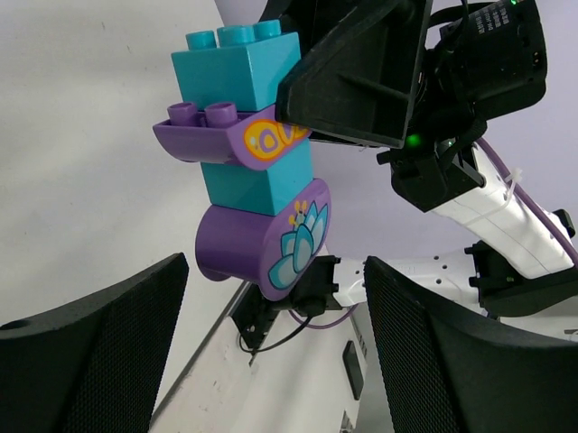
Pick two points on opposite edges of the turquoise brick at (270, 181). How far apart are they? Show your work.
Actual size ≈ 4.1 cm
Endpoints: (209, 195), (313, 172)
Size in the image = √((313 − 209)² + (195 − 172)²) = 107 px
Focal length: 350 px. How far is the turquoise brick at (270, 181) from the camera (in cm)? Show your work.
Depth = focal length × actual size / size in the image = 350 × 4.1 / 107 = 13.4 cm
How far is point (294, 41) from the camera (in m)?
0.117
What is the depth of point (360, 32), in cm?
13.7
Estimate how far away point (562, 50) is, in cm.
53.7
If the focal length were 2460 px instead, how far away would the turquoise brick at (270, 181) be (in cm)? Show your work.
Depth = focal length × actual size / size in the image = 2460 × 4.1 / 107 = 94.3 cm
